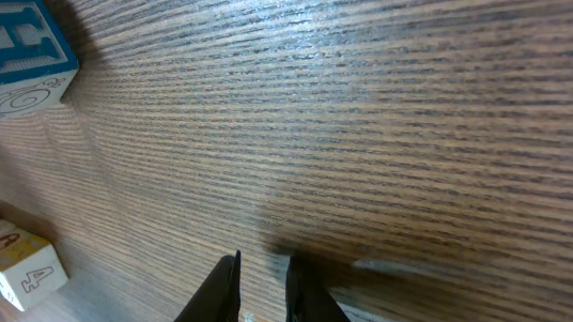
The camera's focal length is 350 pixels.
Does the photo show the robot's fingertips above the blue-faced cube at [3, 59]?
No

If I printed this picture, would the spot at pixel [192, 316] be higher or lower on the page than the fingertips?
Lower

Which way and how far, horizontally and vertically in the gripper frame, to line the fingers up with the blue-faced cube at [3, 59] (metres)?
Left 0.078 m / up 0.051 m

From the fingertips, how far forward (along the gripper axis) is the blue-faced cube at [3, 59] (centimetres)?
Approx. 3.2 cm

